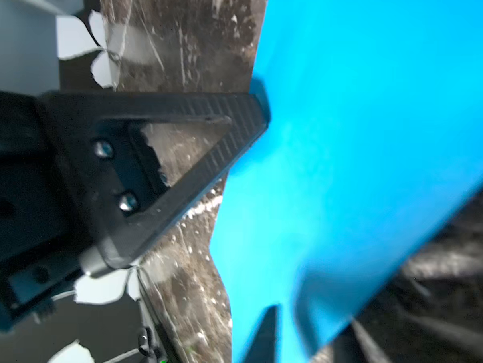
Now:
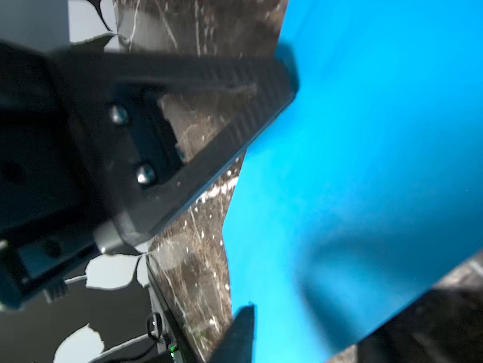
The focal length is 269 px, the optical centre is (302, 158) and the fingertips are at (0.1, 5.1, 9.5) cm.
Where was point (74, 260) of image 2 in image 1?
[61, 284]
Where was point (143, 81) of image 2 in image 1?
[125, 117]
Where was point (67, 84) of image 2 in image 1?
[55, 125]
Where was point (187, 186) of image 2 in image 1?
[166, 213]
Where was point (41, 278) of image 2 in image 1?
[30, 302]
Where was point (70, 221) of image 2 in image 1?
[57, 248]
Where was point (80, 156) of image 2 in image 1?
[66, 189]
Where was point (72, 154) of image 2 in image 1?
[60, 187]
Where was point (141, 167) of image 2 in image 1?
[123, 197]
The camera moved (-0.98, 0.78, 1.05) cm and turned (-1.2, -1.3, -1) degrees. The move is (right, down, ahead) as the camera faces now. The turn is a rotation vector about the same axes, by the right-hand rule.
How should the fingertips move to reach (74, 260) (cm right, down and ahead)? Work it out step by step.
Same point in image 1: (61, 284)
Lens distortion: small, but non-square pixels can throw off triangulation
Estimated depth: about 8.9 cm
Right of the camera: about -7.6 cm
Down from the camera: about 3.2 cm
Offset = (right, down, depth) - fingertips = (-7.6, 3.2, 8.9) - (0.1, 5.1, 9.5) = (-7.7, -1.9, -0.6) cm
Between the fingers? no
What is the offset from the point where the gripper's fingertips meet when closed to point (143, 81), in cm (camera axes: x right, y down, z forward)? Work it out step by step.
Same point in image 1: (125, 117)
Lens distortion: small
Corrected for the turn = (125, 117) rotated by (1.2, 1.3, 1) degrees = (134, 109)
Shift in y = 109 - 81 = 28 px
Pixels from centre = 109 - 158 = -49 px
Depth = (focal length * move down - pixels from centre * move ahead) / shift = (269 * 0.78 - (-49) * 1.05) / 28 = (209.82 - (-51.45)) / 28 = 261.27 / 28 = 9.3 cm
Right of the camera: about -5.5 cm
Down from the camera: about -2.5 cm
Offset = (right, down, depth) - fingertips = (-5.5, -2.5, 9.3) - (0.1, 5.1, 9.5) = (-5.6, -7.6, -0.2) cm
Between the fingers? no
